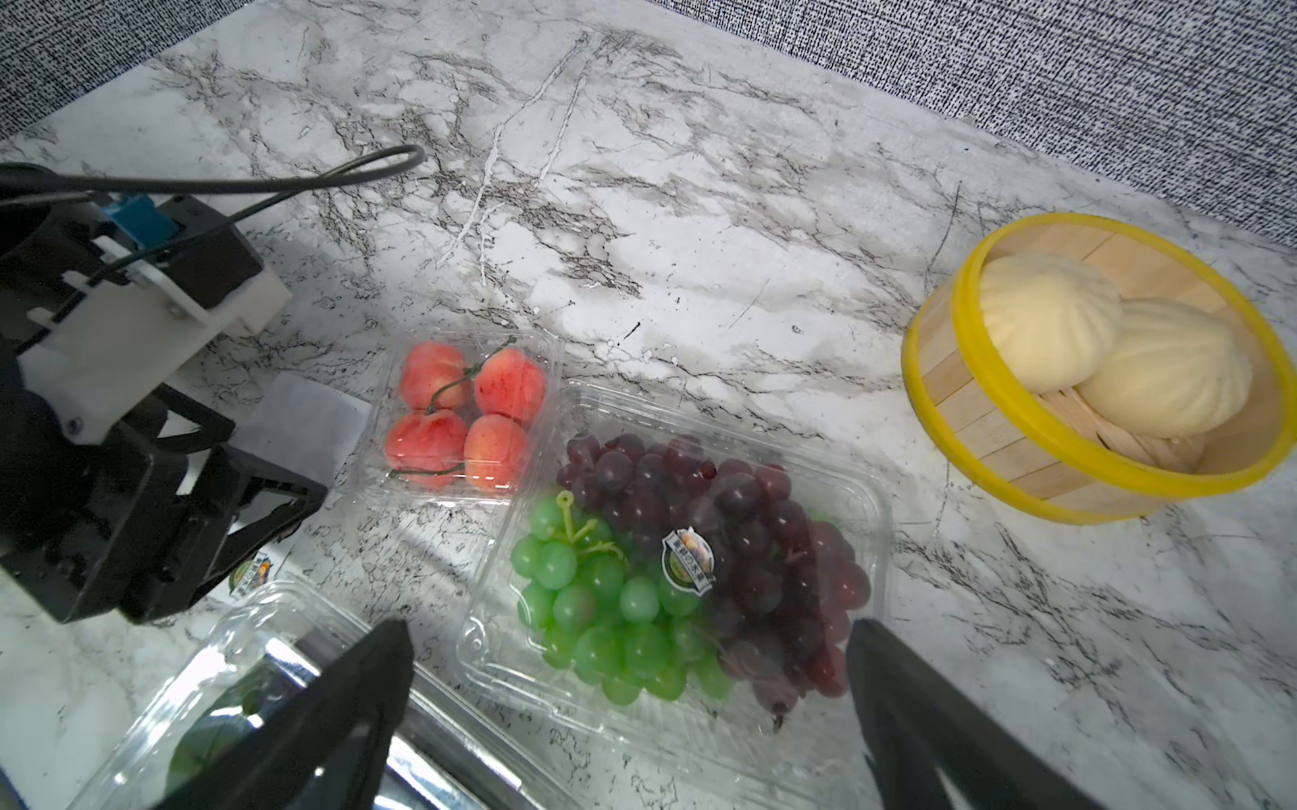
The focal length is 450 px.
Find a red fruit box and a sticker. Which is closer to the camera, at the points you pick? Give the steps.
Red fruit box: at (470, 383), depth ~ 26.6 cm
Sticker: at (686, 552), depth ~ 18.9 cm
Comparison: 18.9 < 26.6
Closer to the camera: sticker
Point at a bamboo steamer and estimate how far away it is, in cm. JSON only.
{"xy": [1002, 437], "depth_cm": 24.9}
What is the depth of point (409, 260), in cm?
35.2
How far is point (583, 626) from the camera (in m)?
0.191
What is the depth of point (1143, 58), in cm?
34.4
